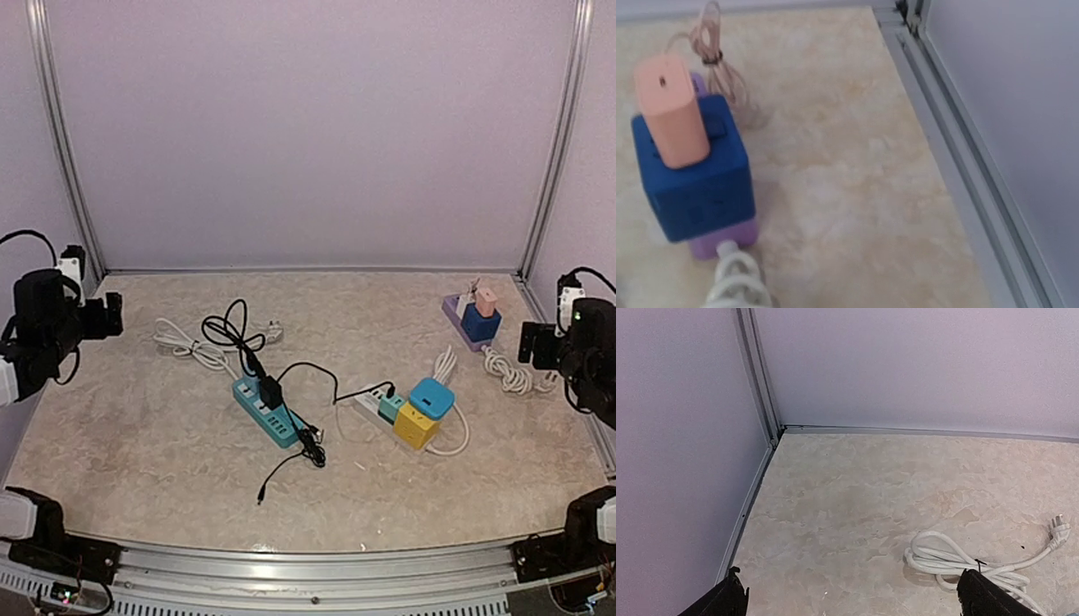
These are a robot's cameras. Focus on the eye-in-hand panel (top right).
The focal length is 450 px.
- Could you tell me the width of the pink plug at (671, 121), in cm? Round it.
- 3 cm
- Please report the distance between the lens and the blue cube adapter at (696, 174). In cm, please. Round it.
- 23 cm
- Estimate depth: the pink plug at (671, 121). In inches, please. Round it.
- 8 in
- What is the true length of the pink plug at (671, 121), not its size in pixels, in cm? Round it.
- 6 cm
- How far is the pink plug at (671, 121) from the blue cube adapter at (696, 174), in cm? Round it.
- 4 cm
